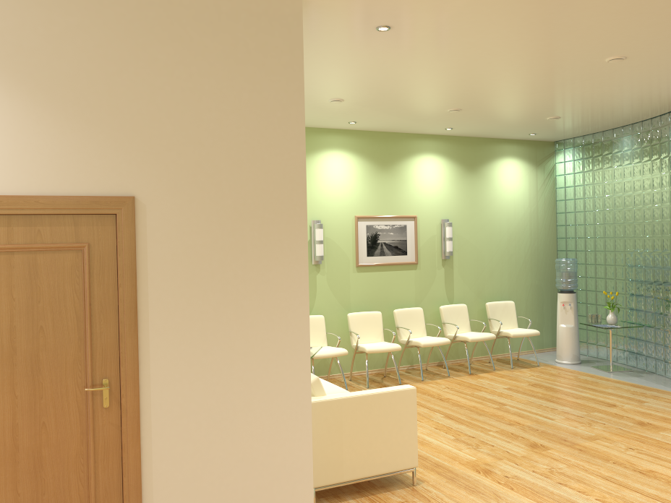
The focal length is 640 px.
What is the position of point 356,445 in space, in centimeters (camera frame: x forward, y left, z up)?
(460, -15, -139)

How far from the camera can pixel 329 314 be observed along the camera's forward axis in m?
8.58

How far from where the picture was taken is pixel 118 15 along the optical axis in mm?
3450

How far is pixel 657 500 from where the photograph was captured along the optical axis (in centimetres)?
451

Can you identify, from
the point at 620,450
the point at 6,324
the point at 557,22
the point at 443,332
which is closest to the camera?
the point at 6,324

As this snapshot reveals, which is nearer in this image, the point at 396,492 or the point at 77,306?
the point at 77,306

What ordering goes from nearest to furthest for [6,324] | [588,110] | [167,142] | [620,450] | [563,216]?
[6,324] < [167,142] < [620,450] < [588,110] < [563,216]

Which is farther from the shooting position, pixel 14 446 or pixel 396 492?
pixel 396 492

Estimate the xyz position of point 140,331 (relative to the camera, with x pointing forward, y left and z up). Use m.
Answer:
(3.52, 1.07, -0.44)

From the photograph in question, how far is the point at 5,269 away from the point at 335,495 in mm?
2783

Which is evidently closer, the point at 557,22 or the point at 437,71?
the point at 557,22

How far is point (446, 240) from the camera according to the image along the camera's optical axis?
9268 mm

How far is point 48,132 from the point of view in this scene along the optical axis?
10.8 feet

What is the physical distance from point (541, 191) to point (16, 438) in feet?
28.6

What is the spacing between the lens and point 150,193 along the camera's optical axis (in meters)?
3.53

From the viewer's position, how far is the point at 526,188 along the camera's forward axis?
10.1m

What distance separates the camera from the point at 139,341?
351 centimetres

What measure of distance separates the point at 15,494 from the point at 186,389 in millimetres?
989

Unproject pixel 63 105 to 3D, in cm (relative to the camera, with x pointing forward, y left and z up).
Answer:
(333, 143, 77)

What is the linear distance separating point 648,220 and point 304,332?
640 cm

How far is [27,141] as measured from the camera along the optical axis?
3.26 meters

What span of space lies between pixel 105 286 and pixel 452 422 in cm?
416

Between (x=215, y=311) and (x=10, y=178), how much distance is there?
1290 millimetres
